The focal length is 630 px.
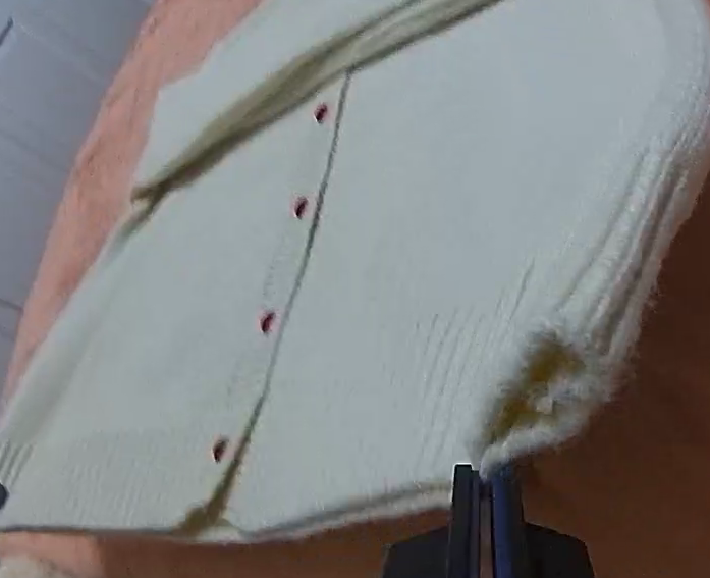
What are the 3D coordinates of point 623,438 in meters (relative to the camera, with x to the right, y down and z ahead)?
(0.092, 0.052, 0.200)

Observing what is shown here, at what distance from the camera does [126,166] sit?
698 millimetres

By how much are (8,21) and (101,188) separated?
3.720 feet

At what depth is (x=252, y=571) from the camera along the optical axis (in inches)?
11.50

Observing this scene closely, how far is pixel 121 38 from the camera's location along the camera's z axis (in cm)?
174.2

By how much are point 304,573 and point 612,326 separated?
200 mm

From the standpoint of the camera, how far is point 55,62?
1545mm

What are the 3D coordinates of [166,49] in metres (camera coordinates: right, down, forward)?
(-0.281, -0.340, 0.837)

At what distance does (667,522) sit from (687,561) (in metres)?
0.015

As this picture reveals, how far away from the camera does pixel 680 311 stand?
205mm

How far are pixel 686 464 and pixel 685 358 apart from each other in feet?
0.125

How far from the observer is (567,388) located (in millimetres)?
130

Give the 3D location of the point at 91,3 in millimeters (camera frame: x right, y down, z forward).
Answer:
(-839, -860, 1670)

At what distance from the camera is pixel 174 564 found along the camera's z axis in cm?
34.0

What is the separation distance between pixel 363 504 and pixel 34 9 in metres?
1.838

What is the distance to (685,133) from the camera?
0.144m

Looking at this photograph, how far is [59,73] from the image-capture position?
5.102 ft
